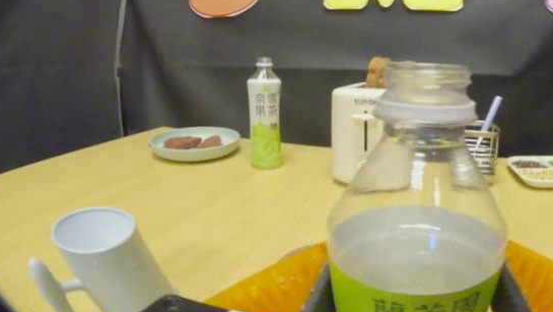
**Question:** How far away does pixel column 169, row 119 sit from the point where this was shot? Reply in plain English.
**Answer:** About 98.9 centimeters.

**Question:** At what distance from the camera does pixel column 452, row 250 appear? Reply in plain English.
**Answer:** Approximately 8.4 centimeters.

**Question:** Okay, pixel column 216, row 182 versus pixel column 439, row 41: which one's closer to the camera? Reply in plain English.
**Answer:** It looks like pixel column 216, row 182 is nearer.

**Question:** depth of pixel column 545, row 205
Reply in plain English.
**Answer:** It's about 31.9 centimeters away.

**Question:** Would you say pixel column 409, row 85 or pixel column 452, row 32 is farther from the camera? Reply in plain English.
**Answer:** Pixel column 452, row 32, by depth.

